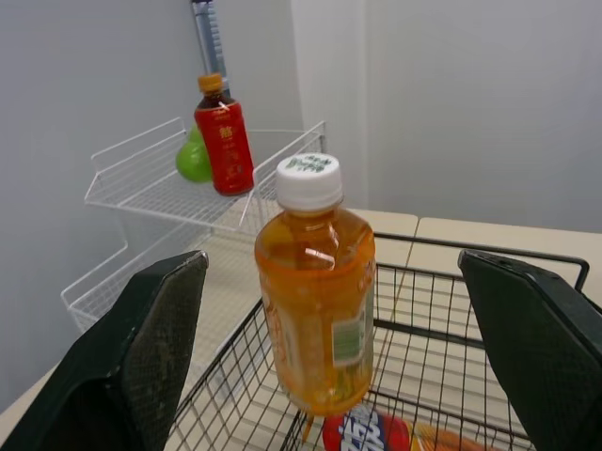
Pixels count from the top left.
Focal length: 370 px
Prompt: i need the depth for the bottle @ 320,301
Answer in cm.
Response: 17.1 centimetres

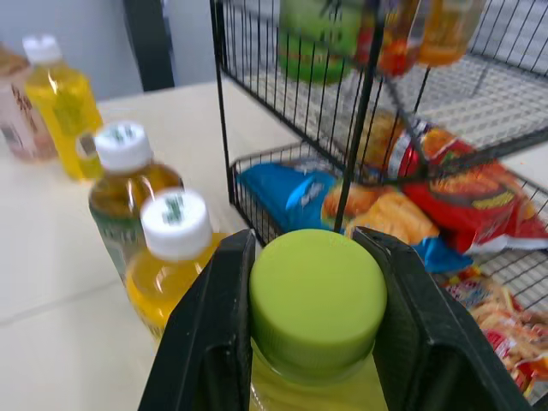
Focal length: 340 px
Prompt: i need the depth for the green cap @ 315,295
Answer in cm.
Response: 7.1 centimetres

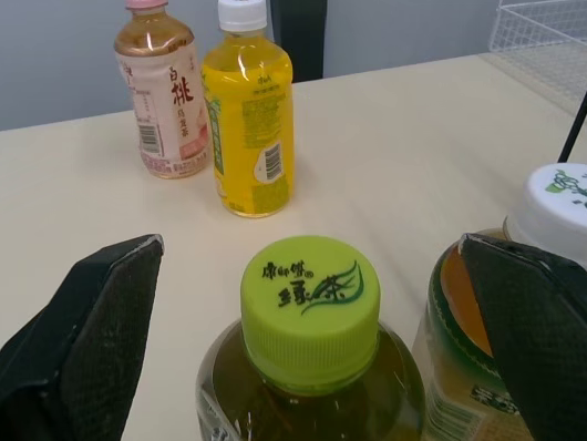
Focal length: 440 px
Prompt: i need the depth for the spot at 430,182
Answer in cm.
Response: 37.1 centimetres

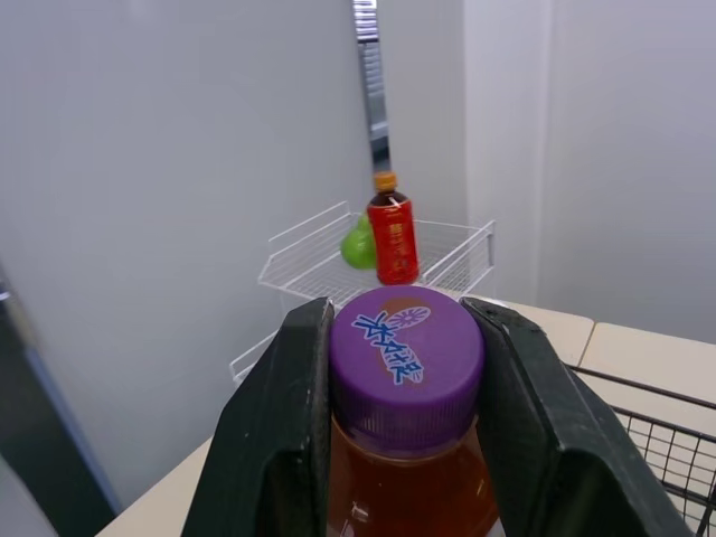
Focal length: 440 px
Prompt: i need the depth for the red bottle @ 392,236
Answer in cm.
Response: 56.6 centimetres

